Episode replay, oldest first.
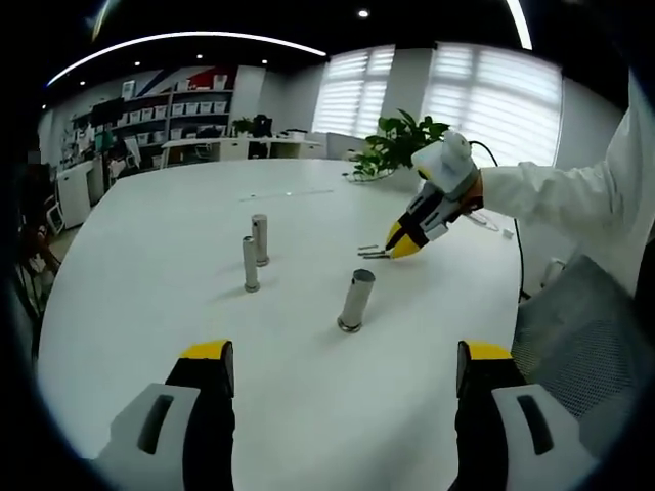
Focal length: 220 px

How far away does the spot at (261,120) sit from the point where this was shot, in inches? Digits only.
119.0
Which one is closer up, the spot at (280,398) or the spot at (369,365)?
spot at (280,398)
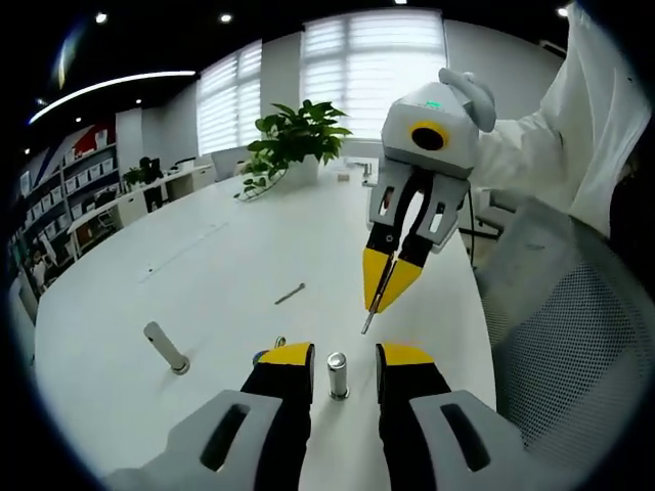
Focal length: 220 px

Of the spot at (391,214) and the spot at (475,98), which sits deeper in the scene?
spot at (391,214)
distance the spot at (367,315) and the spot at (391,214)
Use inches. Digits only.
5.5
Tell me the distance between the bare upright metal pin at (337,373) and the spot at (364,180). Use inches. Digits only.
33.2
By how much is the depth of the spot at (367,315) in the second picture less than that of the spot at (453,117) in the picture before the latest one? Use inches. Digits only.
66.2
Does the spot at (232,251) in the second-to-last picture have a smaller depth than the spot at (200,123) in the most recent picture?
Yes
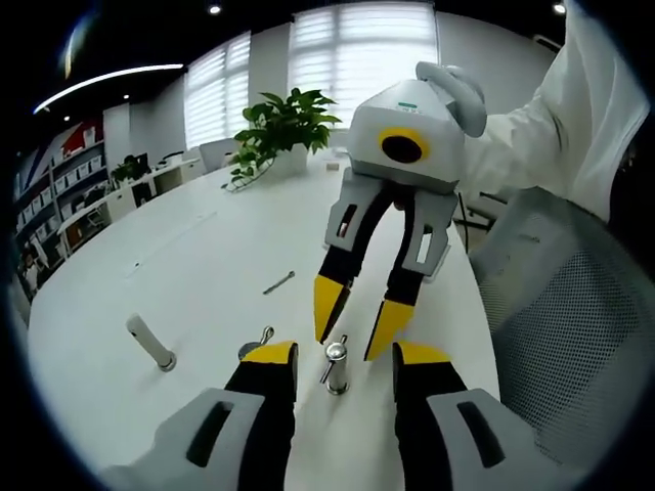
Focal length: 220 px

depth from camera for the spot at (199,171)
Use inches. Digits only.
97.4
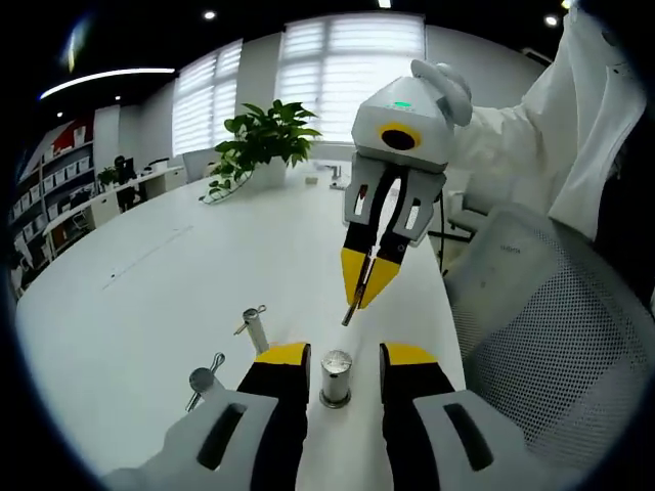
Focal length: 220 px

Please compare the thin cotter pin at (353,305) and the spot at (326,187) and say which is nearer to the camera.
thin cotter pin at (353,305)
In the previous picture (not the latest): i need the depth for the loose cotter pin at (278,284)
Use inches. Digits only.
10.6
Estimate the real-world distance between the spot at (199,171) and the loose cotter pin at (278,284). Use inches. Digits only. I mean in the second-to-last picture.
124.7
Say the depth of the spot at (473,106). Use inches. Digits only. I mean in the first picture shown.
67.7
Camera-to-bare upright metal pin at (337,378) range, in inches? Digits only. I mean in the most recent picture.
4.8
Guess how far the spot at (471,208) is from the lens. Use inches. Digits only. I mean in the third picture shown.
56.9
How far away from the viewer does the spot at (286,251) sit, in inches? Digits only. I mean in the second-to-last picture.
13.3
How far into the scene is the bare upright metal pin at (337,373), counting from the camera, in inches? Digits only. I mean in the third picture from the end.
5.3
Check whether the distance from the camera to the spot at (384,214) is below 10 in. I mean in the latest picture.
No
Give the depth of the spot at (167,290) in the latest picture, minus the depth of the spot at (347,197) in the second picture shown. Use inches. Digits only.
-17.4
